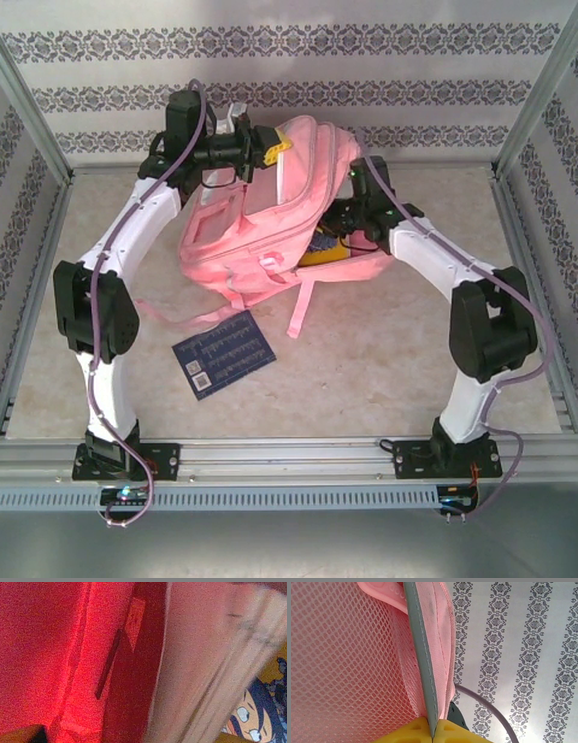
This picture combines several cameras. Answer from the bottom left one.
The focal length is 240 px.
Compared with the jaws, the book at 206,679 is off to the right.
